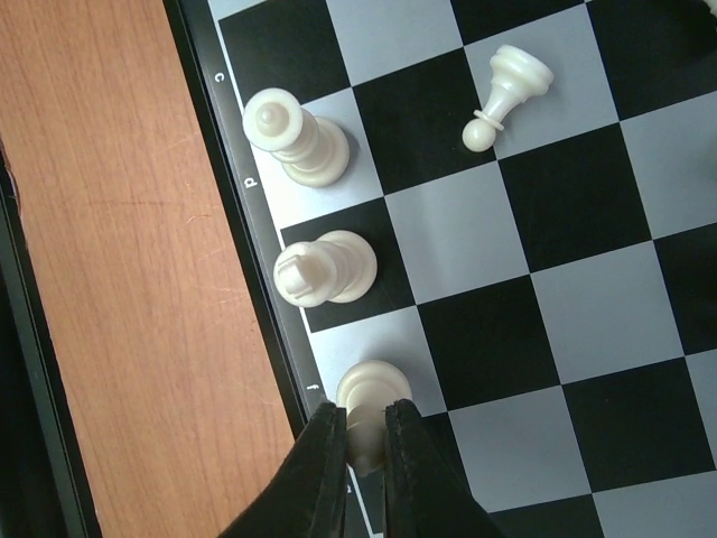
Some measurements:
From where the picture was taken, point (81,425) is about 6.3 in away.
From where the picture was taken, point (351,33) is about 4.7 in away.
From where the picture was taken, point (698,297) is about 4.4 in away.
From where the picture was taken, point (366,315) is about 4.9 in away.
